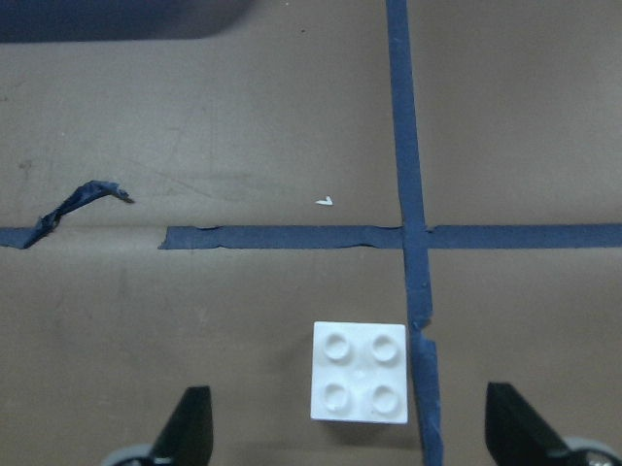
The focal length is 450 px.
How far back from the lens is pixel (67, 293)?
Answer: about 184 mm
Range to pixel (164, 339)?
Answer: about 177 mm
in the picture how much farther away pixel (141, 131) is than pixel (236, 381)
Answer: about 35 mm
How do pixel (590, 36) and pixel (456, 373) compare, which is closer to the camera?
Answer: pixel (456, 373)
distance pixel (141, 131) and pixel (67, 293)
Answer: about 78 mm
how far is it pixel (215, 183) to pixel (164, 339)
Answer: about 68 mm
